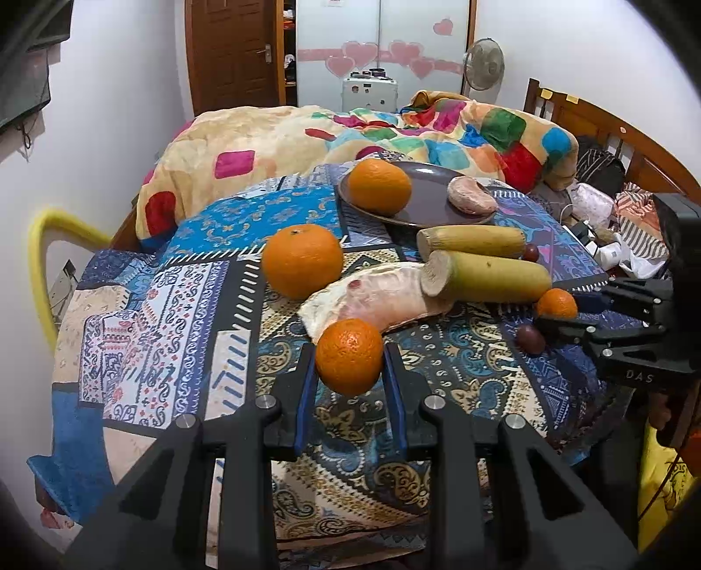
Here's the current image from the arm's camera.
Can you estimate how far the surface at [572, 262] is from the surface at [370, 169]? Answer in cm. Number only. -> 26.1
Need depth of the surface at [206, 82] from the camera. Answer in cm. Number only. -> 170.4
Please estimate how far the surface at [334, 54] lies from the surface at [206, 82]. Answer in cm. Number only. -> 126.4
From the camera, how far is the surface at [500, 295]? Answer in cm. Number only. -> 17.4
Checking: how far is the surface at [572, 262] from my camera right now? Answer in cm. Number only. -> 24.2
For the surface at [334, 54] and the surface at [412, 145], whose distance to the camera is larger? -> surface at [334, 54]
